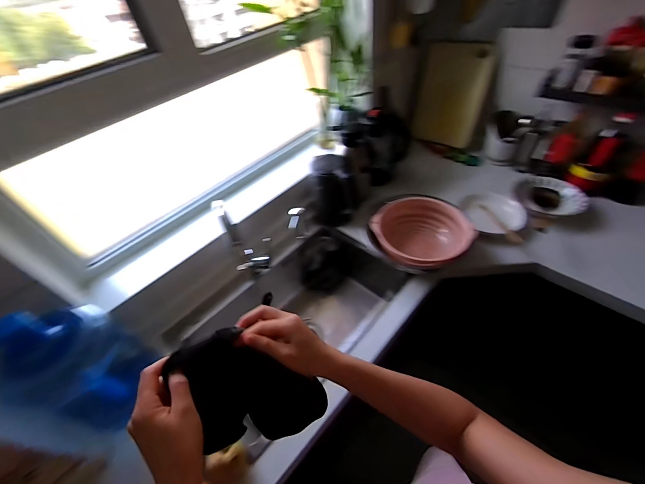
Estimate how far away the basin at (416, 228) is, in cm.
90.6
